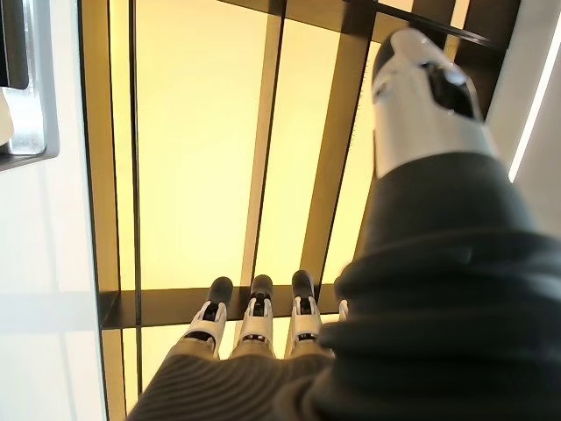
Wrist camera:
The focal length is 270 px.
Please tell me the depth of the surface at column 120, row 21 as seen from the camera. Roughly is fine.
347 mm.
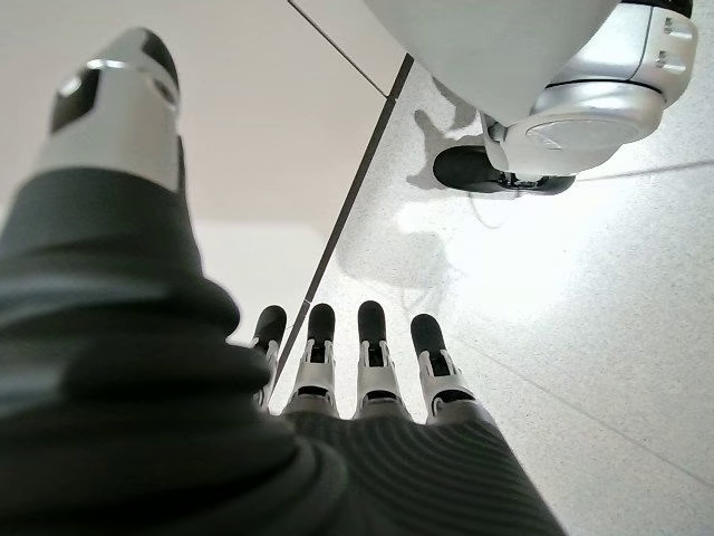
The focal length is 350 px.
Please tell me the depth of the floor seen at column 580, row 289 as seen from the camera. Roughly is fine.
491 mm.
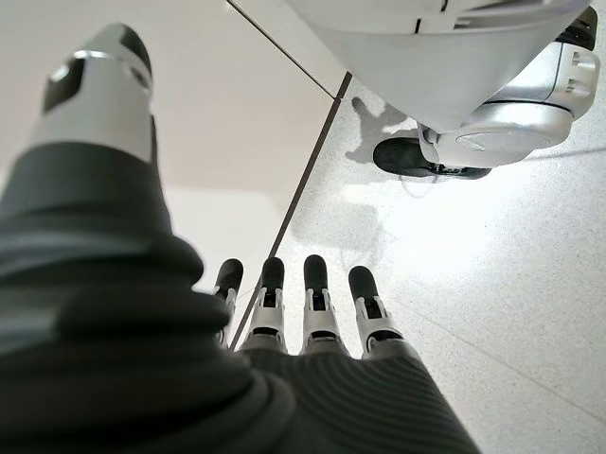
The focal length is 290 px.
Please tell me the depth of the surface at column 309, row 134 as seen from the camera. Roughly is fine.
493 mm.
